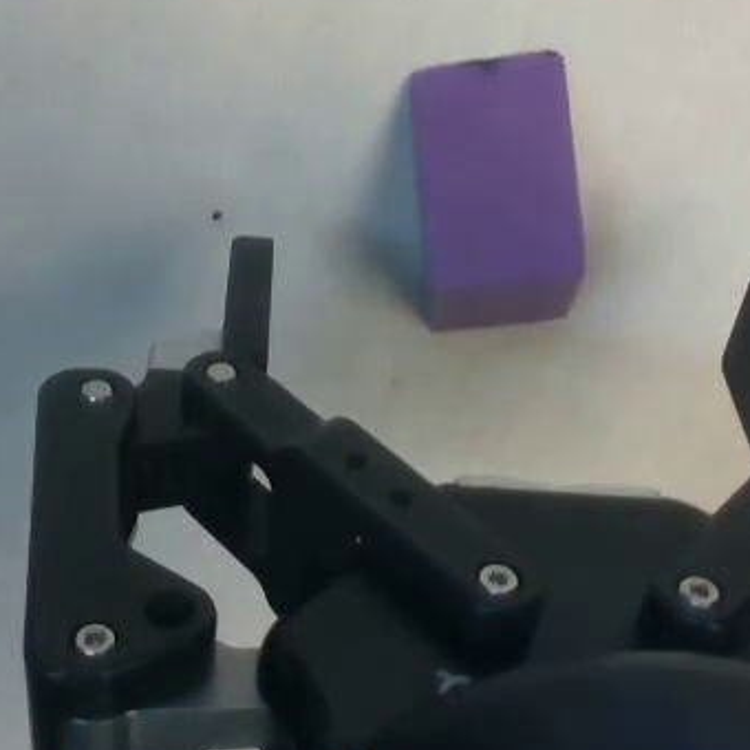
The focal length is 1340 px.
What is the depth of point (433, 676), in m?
0.134
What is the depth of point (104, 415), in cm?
17.3
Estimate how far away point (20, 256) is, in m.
0.281
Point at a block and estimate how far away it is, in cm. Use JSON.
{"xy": [495, 190], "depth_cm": 24.9}
